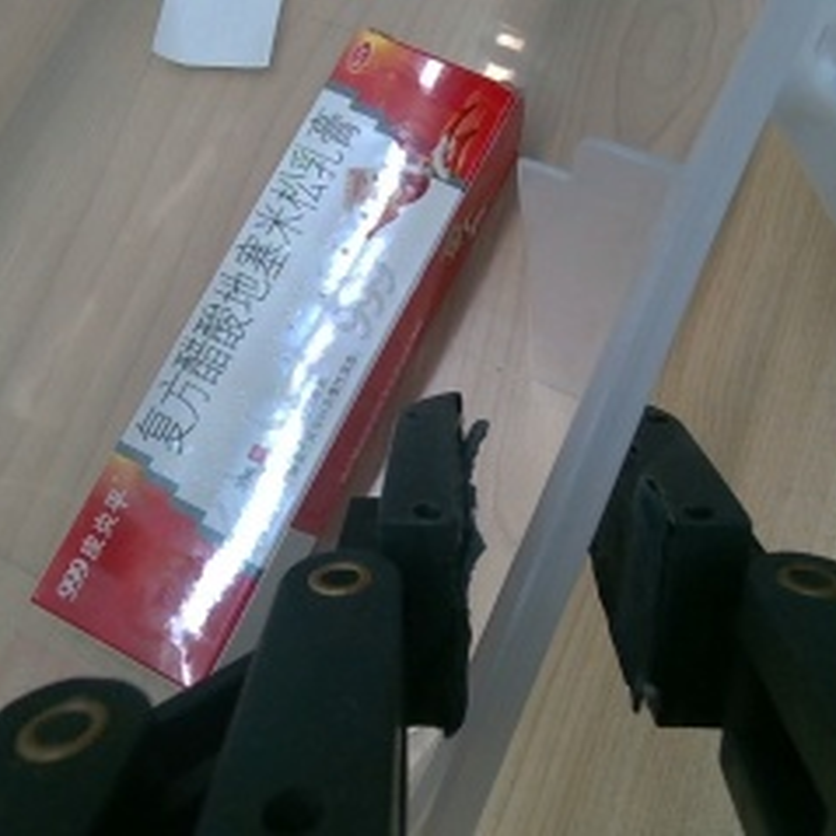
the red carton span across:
0.047 metres.
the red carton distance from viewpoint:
0.161 metres.
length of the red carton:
0.146 metres.
